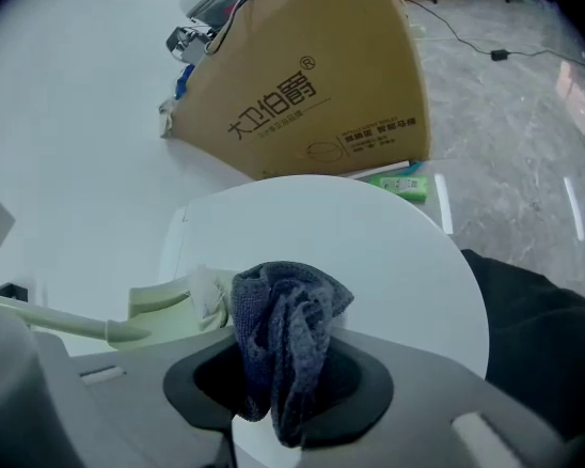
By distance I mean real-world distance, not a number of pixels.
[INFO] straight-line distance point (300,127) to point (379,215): 50.6 cm
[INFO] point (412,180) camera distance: 48.3 cm
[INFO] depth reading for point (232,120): 46.8 cm
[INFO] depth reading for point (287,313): 7.6 cm
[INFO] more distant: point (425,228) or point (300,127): point (300,127)
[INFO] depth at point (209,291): 9.9 cm
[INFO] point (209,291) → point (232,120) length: 58.6 cm
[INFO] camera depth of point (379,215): 11.0 cm
